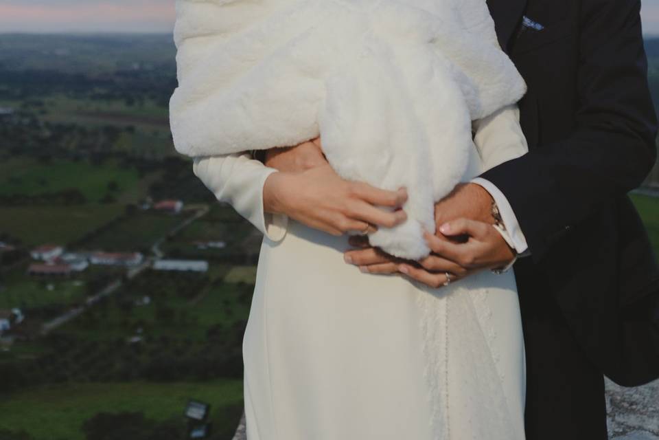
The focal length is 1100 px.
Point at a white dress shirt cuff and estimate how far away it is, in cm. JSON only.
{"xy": [506, 217], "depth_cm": 128.9}
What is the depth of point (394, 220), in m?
1.220
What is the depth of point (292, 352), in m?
1.332
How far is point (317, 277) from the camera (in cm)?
131.1
